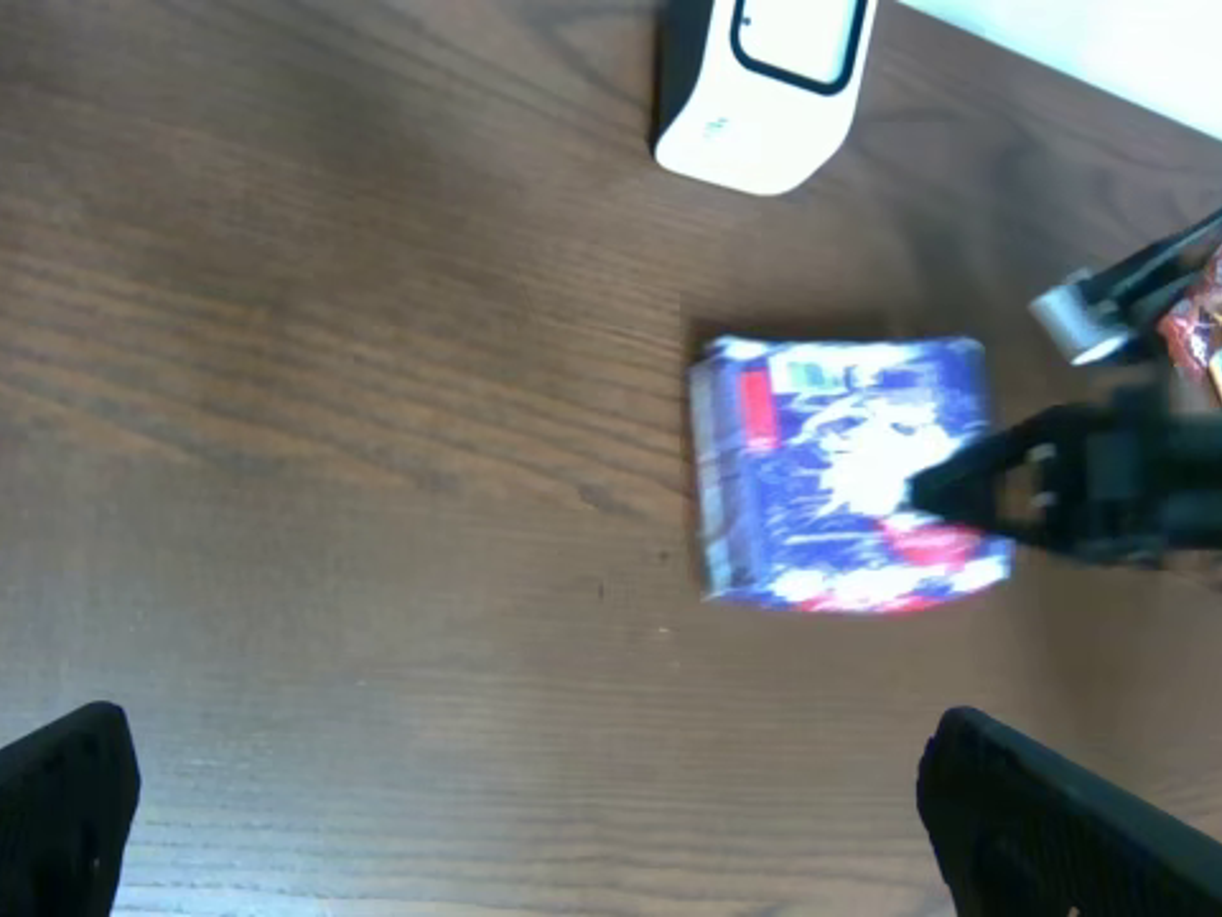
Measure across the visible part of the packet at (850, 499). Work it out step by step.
True size ~ 12.7 cm
Edges: (850, 342), (850, 612)
Size in pixels = 612 - 342 = 270 px
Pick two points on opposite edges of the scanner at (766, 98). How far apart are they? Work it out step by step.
True size ~ 10.1 cm
Edges: (653, 98), (859, 98)
Size in pixels = 859 - 653 = 206 px
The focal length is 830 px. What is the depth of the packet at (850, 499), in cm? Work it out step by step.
Depth = focal length * true size / size in pixels = 830 * 12.7 / 270 = 39.0 cm
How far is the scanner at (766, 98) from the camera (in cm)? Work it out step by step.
Depth = focal length * true size / size in pixels = 830 * 10.1 / 206 = 40.7 cm
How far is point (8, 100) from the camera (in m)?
0.325
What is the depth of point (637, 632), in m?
0.393
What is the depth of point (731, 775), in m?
0.400
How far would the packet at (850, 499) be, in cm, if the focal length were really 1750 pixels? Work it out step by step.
Depth = focal length * true size / size in pixels = 1750 * 12.7 / 270 = 82.3 cm
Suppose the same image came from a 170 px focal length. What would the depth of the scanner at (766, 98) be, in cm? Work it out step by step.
Depth = focal length * true size / size in pixels = 170 * 10.1 / 206 = 8.3 cm
